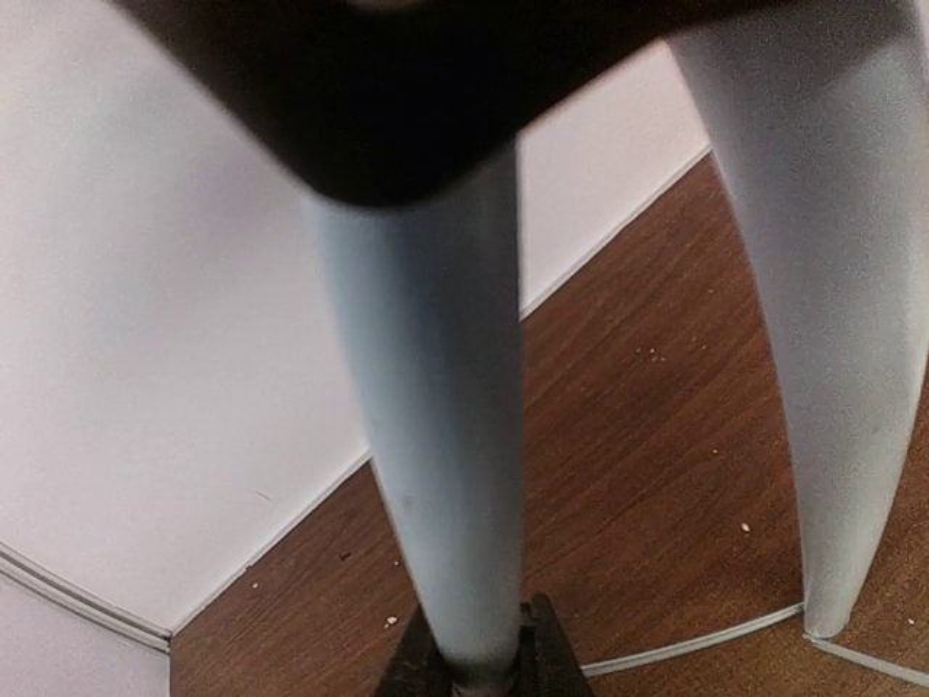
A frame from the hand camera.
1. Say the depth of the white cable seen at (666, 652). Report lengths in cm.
21.1
